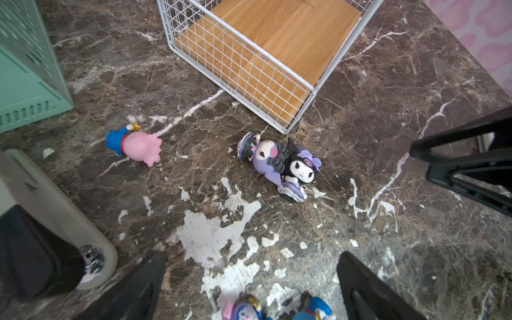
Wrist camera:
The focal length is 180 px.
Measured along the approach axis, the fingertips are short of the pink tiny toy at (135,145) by 0.104 m.
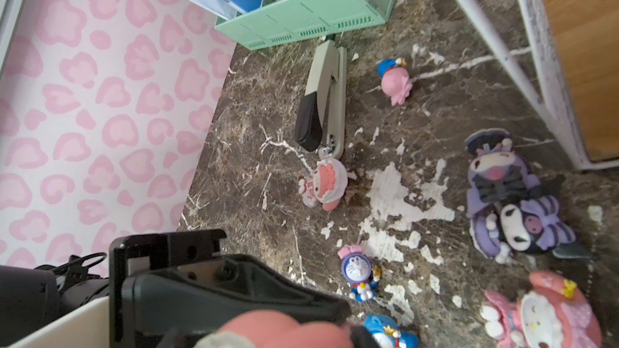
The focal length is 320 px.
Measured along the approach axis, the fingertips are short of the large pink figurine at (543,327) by 0.073 m.
